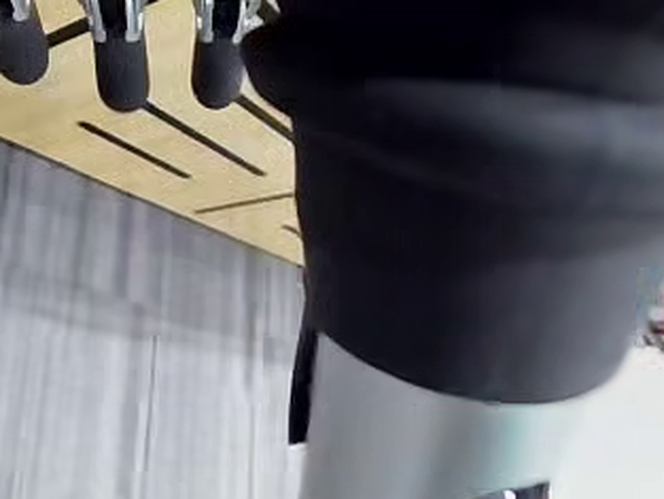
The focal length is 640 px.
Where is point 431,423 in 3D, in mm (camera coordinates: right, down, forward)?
(11, 19, 76)

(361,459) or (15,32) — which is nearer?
(361,459)

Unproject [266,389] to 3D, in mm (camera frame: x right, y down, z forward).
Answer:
(-121, 243, 1147)

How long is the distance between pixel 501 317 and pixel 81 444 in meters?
0.820

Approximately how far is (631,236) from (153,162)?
0.768m

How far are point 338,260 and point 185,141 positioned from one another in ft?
2.217

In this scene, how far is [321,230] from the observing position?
73 mm

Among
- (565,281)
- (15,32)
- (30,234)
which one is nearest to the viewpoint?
(565,281)

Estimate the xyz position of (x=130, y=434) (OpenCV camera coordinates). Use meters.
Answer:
(-0.271, 0.245, 0.854)

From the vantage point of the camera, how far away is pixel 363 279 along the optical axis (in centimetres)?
7.1

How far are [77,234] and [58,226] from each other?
0.032 metres

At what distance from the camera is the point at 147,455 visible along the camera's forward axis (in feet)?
2.886

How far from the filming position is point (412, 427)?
3.06 inches

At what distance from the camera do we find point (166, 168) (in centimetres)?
79.7

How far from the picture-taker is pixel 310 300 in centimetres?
8.3

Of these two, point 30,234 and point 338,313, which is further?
point 30,234

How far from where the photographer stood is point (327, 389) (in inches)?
3.29

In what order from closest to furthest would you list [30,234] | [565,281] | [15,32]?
1. [565,281]
2. [15,32]
3. [30,234]

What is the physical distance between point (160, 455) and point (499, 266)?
3.020 feet

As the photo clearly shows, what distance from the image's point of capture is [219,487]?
101.1 cm

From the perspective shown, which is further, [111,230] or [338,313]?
[111,230]

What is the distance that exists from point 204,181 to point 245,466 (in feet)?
1.620

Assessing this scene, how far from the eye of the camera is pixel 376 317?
0.241ft
